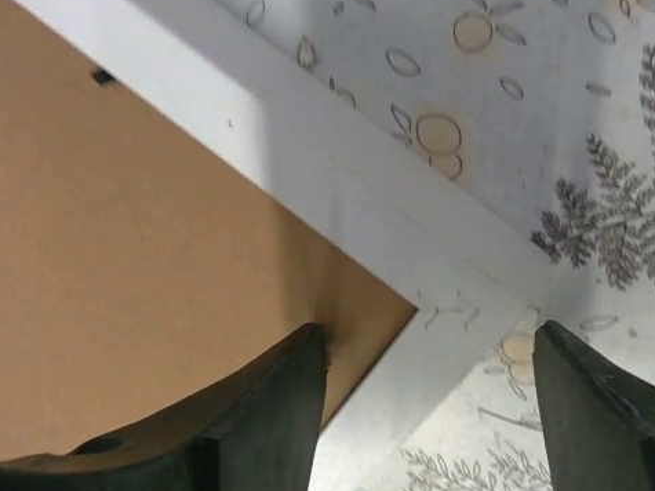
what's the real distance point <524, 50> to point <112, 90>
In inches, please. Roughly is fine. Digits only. 4
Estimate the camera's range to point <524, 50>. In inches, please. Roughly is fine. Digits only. 5
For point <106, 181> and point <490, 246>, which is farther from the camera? point <106, 181>
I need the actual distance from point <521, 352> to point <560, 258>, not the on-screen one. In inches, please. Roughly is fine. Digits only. 1
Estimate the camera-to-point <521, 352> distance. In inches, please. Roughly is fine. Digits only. 6
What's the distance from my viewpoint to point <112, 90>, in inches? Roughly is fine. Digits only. 6
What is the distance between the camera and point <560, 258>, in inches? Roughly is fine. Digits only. 5
